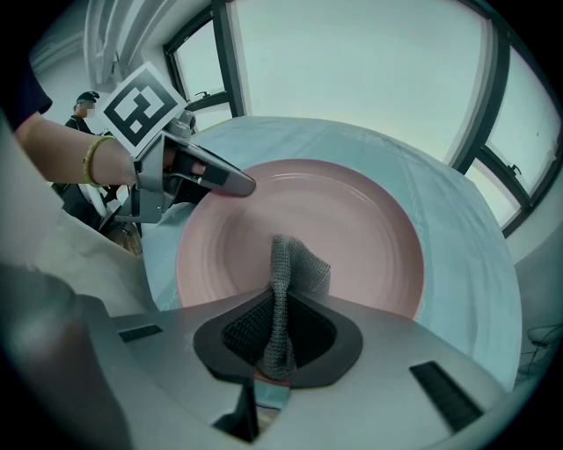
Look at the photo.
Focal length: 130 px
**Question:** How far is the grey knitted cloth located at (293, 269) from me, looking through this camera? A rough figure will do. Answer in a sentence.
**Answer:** The grey knitted cloth located at (293, 269) sits 11 cm from the camera.

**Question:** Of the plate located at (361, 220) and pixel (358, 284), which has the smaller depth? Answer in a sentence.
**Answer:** In the comparison between the plate located at (361, 220) and pixel (358, 284), the closer to the camera is pixel (358, 284).

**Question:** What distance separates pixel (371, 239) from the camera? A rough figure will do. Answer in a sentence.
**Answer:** The z-distance from the camera to pixel (371, 239) is 14 cm.

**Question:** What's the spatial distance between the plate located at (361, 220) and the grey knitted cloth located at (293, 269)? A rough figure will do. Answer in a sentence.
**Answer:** As the crow flies, the plate located at (361, 220) to the grey knitted cloth located at (293, 269) is 11 cm.

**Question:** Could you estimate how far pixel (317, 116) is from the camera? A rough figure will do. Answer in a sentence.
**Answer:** The distance between the lens and pixel (317, 116) is 77 cm.

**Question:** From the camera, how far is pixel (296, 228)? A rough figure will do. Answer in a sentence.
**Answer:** In camera coordinates, pixel (296, 228) has a depth of 16 cm.

